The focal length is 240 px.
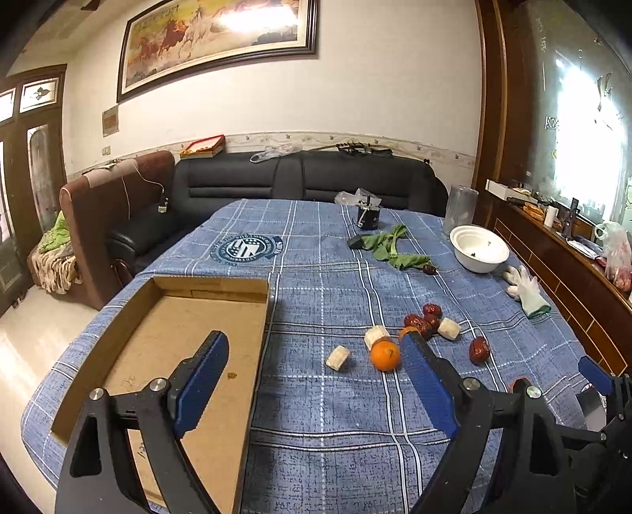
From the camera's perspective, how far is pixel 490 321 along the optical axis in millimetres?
319

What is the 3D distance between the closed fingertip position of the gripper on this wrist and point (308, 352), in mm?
165

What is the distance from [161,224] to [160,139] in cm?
88.6

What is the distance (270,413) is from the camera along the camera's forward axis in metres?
0.21

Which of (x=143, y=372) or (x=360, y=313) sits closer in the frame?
(x=143, y=372)

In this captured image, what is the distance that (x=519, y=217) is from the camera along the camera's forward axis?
2.428 feet

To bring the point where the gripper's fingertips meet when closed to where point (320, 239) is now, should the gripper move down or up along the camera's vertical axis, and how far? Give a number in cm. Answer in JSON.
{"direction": "up", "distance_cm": 9.4}

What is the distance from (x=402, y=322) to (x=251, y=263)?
285 millimetres

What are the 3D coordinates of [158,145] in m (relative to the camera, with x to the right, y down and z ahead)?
(-1.317, -1.013, 1.553)

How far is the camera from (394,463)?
0.513ft

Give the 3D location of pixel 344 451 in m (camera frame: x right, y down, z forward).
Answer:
(0.027, 0.168, 0.173)

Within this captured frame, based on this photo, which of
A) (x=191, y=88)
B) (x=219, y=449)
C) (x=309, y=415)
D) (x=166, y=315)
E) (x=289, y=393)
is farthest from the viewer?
(x=191, y=88)

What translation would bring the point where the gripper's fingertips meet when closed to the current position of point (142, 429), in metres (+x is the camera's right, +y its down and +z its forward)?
(-0.051, 0.014, -0.084)

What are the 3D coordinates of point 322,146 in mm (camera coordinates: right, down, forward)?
(53, -780, 1454)

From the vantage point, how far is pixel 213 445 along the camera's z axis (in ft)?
0.54

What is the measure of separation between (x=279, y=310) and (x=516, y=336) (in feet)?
1.28

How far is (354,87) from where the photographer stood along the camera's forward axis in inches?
49.49

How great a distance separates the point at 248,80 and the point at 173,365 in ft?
5.83

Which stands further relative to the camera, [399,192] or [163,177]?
[163,177]

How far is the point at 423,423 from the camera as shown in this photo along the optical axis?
19.4 centimetres

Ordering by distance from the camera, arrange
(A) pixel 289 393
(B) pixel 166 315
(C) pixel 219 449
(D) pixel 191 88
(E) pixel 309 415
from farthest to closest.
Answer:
(D) pixel 191 88
(B) pixel 166 315
(A) pixel 289 393
(E) pixel 309 415
(C) pixel 219 449

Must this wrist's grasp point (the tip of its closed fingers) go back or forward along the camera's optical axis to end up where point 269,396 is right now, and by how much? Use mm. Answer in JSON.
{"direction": "forward", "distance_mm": 93}

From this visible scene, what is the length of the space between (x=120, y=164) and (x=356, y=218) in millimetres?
1510

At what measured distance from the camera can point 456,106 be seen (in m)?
1.19

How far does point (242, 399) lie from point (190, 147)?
5.963 ft

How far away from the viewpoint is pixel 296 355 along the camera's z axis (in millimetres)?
274
